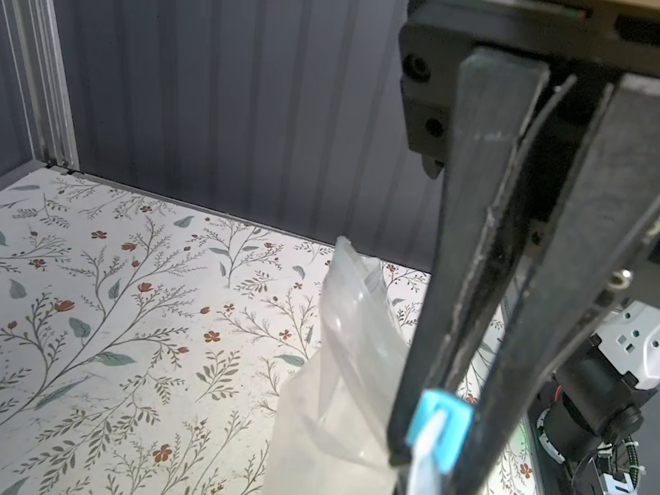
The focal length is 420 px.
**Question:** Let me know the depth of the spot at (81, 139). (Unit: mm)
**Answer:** 742 millimeters or so.

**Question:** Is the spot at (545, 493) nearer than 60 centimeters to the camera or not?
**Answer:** Yes.

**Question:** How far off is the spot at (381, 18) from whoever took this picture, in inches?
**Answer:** Its depth is about 21.3 inches.

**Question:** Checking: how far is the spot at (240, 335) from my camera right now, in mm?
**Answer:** Roughly 514 millimeters from the viewpoint.

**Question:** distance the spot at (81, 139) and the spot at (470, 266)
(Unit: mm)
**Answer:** I'd say 791 millimeters.

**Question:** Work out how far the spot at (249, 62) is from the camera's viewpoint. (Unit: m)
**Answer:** 0.614 meters from the camera.

